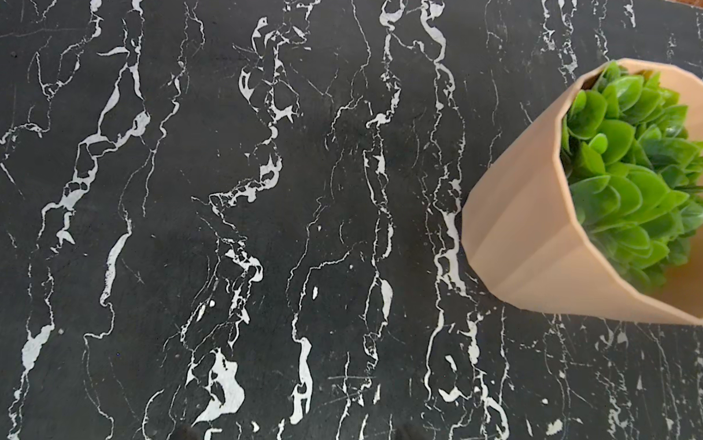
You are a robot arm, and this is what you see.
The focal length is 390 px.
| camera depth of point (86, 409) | 219 mm |
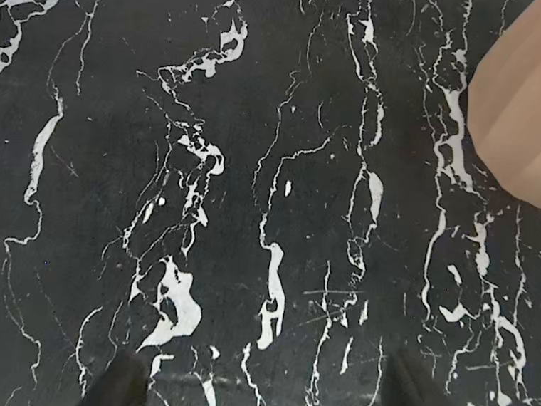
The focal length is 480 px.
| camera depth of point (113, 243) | 268 mm |
